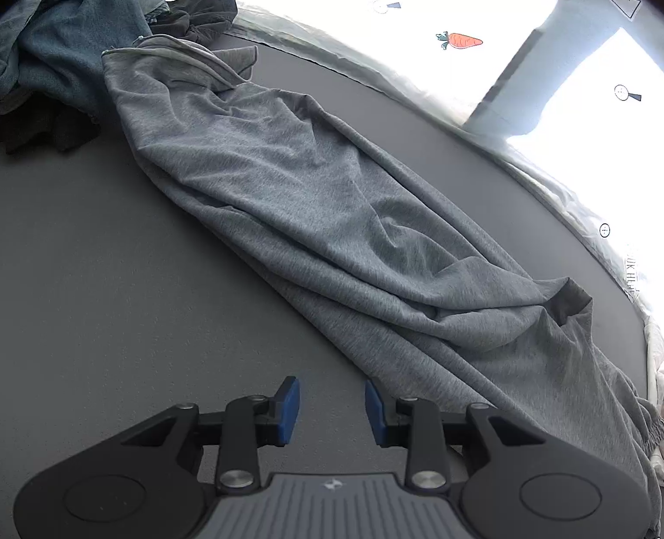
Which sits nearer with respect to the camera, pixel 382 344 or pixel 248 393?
pixel 248 393

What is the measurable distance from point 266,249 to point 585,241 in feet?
1.93

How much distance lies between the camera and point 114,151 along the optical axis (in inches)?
9.70

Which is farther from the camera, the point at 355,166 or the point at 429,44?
the point at 429,44

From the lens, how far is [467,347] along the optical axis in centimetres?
22.8

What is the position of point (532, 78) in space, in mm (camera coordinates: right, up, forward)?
(296, 299, 360)

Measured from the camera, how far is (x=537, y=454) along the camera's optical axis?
0.186ft

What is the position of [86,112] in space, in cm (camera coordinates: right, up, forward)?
(-24.6, 17.1, 23.4)

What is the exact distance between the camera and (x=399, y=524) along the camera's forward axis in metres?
0.04

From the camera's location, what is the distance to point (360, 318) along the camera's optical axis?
0.22m

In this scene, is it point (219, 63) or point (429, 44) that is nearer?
point (219, 63)

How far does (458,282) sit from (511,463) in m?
0.21

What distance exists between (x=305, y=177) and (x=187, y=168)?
0.10m

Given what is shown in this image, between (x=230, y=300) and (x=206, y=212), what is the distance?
0.07 metres

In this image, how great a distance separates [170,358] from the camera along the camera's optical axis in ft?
0.57

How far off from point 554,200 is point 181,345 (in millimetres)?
593

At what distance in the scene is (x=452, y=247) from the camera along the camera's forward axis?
0.987 feet

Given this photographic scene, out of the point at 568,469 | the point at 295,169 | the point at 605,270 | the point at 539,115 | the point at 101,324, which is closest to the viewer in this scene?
the point at 568,469

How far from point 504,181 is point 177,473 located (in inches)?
21.61

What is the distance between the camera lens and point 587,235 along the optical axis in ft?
1.57

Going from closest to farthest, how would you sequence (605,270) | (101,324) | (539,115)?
(101,324) → (539,115) → (605,270)

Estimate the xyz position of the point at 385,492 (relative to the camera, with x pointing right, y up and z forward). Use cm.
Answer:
(1.0, -4.2, 5.2)

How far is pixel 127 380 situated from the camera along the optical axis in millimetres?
159
